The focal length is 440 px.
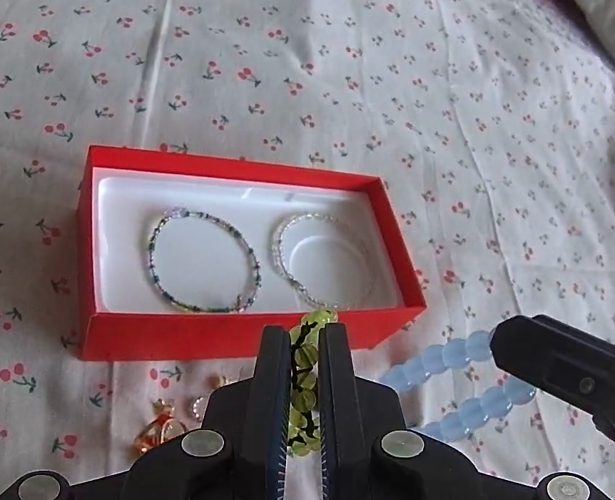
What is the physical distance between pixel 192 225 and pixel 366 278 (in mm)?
107

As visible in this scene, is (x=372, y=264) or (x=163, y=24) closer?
(x=372, y=264)

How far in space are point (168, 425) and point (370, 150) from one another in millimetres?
266

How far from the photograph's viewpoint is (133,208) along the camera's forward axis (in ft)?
0.86

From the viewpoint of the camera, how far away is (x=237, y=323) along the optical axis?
24.1 cm

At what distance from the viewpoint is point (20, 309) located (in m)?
0.24

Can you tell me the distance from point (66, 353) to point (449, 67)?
47.1 cm

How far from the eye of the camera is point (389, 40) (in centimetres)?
50.3

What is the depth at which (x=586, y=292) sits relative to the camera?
451 millimetres

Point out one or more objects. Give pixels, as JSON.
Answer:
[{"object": "half-hidden green bracelet", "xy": [311, 330]}]

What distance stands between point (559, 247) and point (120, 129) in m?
0.40

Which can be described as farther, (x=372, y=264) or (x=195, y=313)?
(x=372, y=264)

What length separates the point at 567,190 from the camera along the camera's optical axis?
1.718 ft

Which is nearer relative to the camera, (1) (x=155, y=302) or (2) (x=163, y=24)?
(1) (x=155, y=302)

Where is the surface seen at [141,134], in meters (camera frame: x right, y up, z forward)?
(-0.110, 0.075, 0.328)

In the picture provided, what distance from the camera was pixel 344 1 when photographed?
484 millimetres

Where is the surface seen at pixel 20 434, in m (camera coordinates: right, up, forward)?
(-0.136, -0.091, 0.213)

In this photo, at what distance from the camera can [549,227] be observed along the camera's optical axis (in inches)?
18.77
